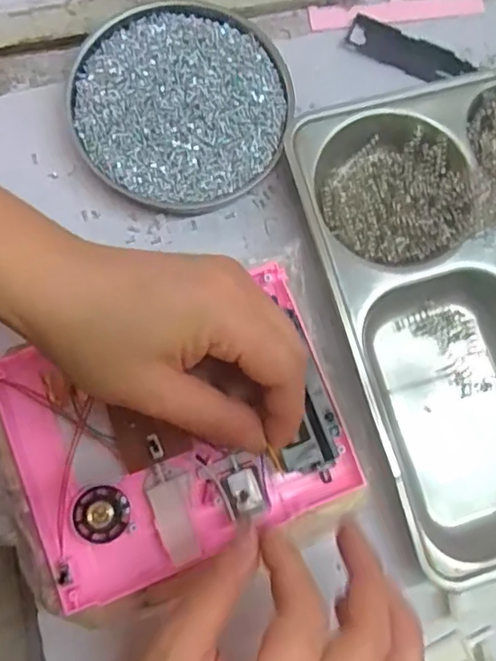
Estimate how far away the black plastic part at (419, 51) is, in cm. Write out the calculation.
Edge pixels: (352, 20), (476, 71)
Actual span: about 9.2 cm
Apparent span = sqrt((476 - 352)^2 + (71 - 20)^2) = 134 px
Focal length: about 620 px
Depth = focal length * actual span / apparent span = 620 * 9.2 / 134 = 42.6 cm
